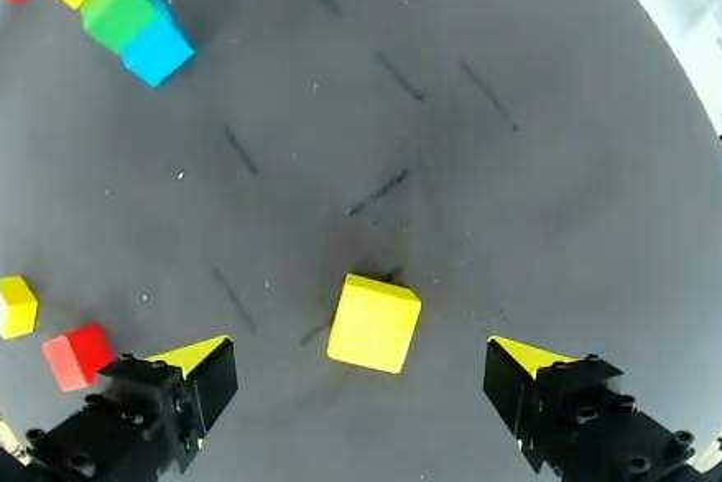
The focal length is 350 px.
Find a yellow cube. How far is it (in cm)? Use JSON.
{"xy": [379, 313], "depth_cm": 12.8}
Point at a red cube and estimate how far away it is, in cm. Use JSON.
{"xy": [86, 342], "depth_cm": 13.5}
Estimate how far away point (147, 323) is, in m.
0.155
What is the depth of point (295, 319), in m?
0.157
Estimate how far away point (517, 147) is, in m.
0.162
